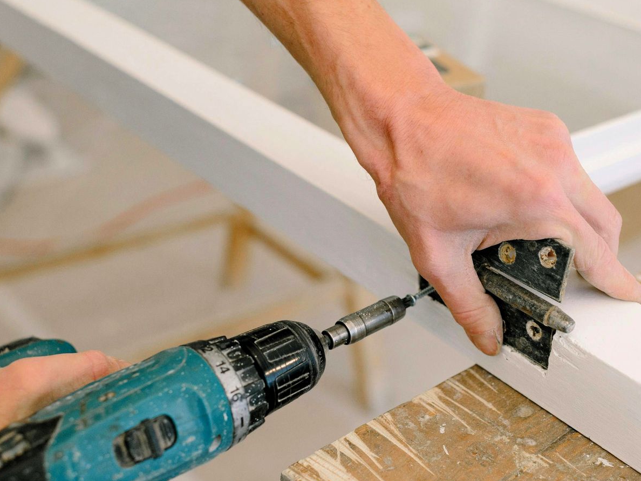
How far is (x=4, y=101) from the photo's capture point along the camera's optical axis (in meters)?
2.65

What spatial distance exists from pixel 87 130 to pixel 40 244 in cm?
73

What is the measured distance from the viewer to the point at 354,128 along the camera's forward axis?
0.59 meters

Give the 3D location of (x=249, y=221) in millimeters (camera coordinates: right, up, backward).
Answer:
(-177, 47, -1995)

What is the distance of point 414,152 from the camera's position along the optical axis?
1.81ft

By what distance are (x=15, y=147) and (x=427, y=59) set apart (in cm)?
229

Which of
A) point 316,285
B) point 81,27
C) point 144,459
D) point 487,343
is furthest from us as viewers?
point 316,285

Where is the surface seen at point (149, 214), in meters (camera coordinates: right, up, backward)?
(-0.54, 0.08, -2.55)

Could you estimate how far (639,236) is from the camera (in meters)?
2.37

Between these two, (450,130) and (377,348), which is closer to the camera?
(450,130)

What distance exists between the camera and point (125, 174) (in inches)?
108

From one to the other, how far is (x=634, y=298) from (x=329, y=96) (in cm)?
28

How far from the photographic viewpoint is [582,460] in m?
0.55

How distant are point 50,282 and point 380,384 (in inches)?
40.4

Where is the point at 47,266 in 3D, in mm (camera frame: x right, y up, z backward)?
(-591, -57, -1748)

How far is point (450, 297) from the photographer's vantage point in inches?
22.6

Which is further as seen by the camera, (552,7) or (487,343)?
(552,7)

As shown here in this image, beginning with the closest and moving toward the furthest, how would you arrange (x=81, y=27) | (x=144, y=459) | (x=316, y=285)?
(x=144, y=459), (x=81, y=27), (x=316, y=285)

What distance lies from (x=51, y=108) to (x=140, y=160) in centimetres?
49

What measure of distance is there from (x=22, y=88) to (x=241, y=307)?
1756 mm

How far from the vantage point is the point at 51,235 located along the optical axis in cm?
244

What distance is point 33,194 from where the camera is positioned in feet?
8.61

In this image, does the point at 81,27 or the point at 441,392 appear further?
the point at 81,27
